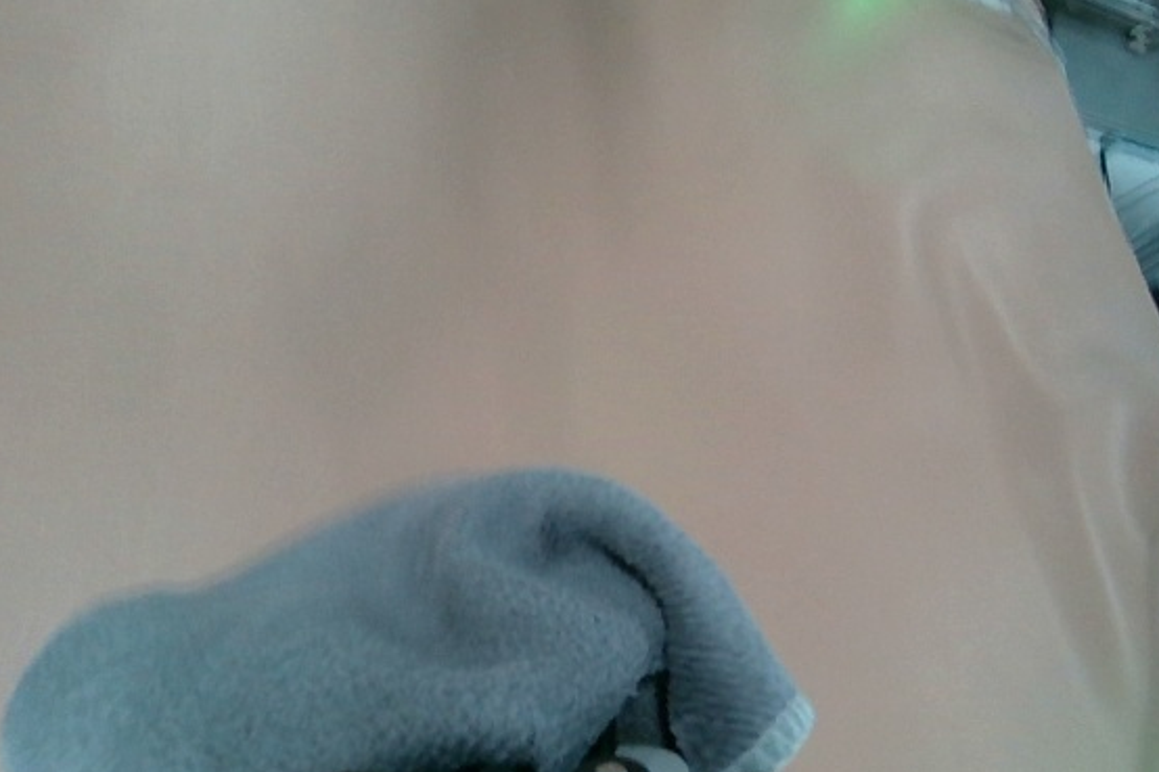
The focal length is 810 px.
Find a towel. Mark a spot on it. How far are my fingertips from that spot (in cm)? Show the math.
Where the fingertips would meet: at (572, 713), depth ≈ 16.4 cm
Towel: at (388, 660), depth ≈ 12.8 cm
Forward = object depth − fingertip depth = 12.8 − 16.4 = -3.6 cm
Right of the fingertips ≈ -2.7 cm
Down from the fingertips ≈ -2.2 cm
Straight-line distance = √(forward² + right² + down²) = √((-3.6)² + (-2.7)² + (-2.2)²) = 5.0 cm
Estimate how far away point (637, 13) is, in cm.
64.8
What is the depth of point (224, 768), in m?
0.123
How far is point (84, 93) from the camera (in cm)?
44.9
